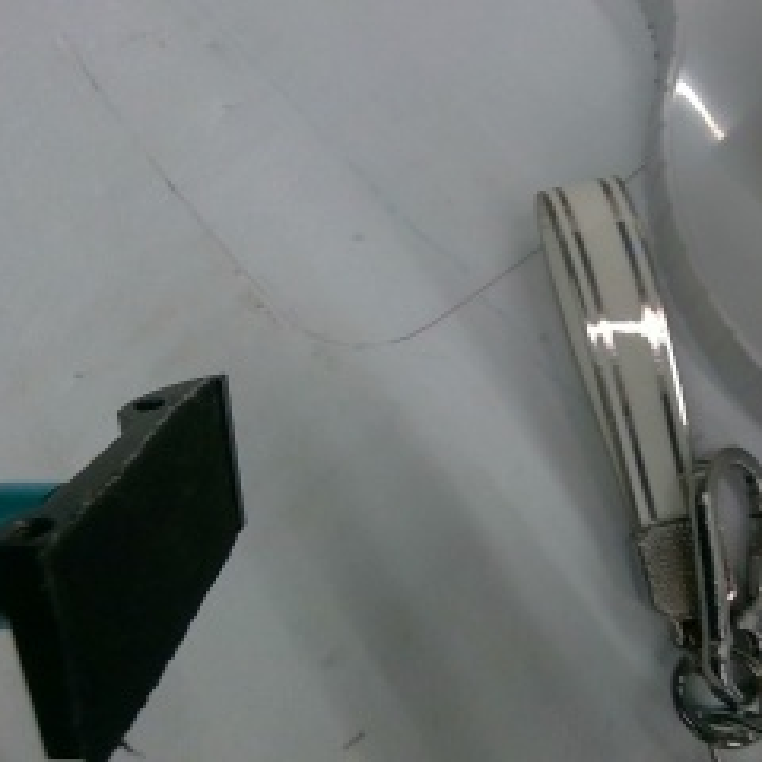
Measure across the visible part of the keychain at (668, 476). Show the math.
Physical size ~ 2.5 cm
Opposite edges: (623, 490), (748, 454)
Apparent size = sqrt((748 - 623)**2 + (490 - 454)**2) = 130 px
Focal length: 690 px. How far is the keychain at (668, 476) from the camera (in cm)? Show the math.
Distance = focal length * physical size / apparent size = 690 * 2.5 / 130 = 13.3 cm
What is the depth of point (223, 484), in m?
0.10
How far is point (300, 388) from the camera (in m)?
0.15
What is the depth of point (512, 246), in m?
0.16
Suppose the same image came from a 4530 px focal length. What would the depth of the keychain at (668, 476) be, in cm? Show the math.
Distance = focal length * physical size / apparent size = 4530 * 2.5 / 130 = 87.1 cm
